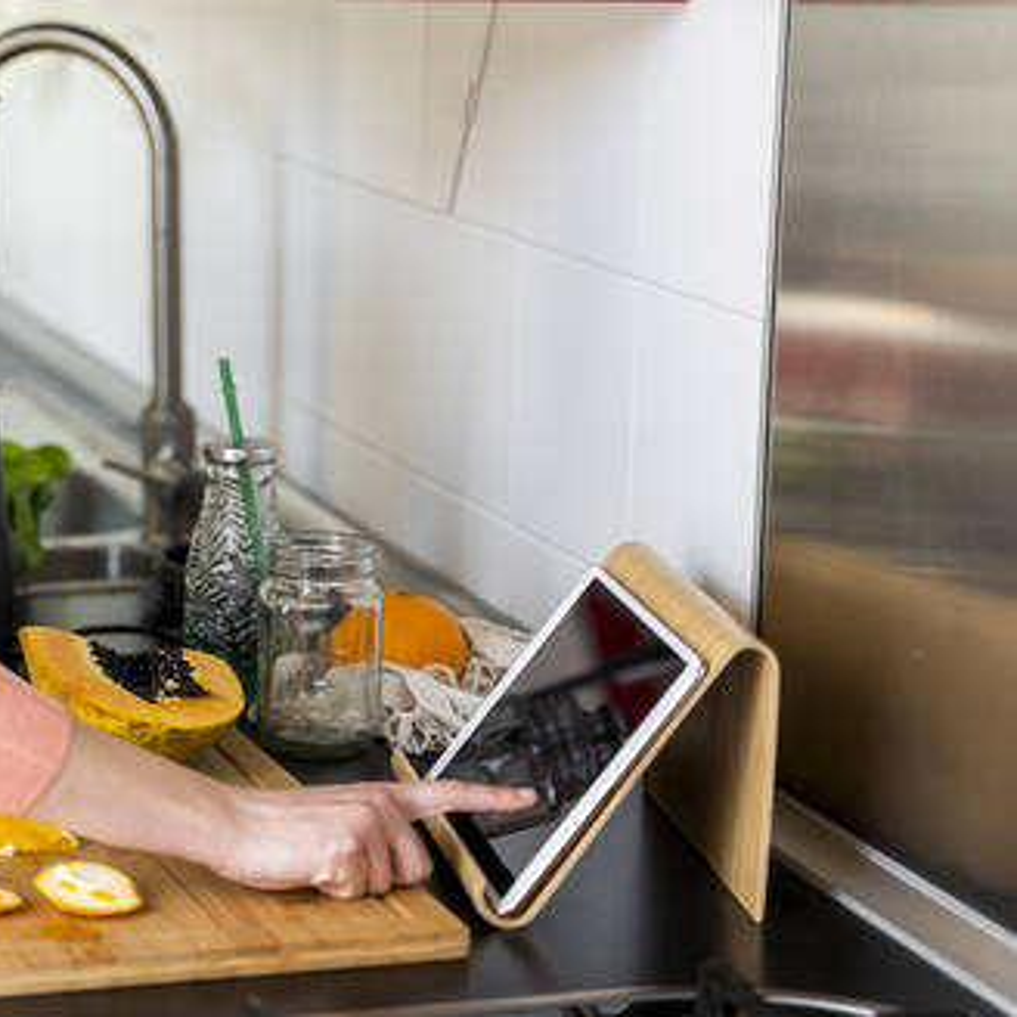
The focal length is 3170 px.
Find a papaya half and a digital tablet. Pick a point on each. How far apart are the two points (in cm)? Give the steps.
Papaya half: pixel (137, 689), depth ≈ 187.1 cm
Digital tablet: pixel (565, 730), depth ≈ 173.8 cm
Difference in the image plane ≈ 24.0 cm
Depth difference = 187.1 - 173.8 = 13.3 cm
Straight-line distance = √(difference in the image plane² + depth difference²) = √(24.0² + 13.3²) = 27.4 cm
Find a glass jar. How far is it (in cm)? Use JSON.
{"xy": [230, 559], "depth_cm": 202.8}
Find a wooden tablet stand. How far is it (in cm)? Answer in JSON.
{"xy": [686, 751], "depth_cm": 179.2}
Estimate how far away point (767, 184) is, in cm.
185.5
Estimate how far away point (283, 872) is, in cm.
165.2
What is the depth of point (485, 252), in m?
2.266
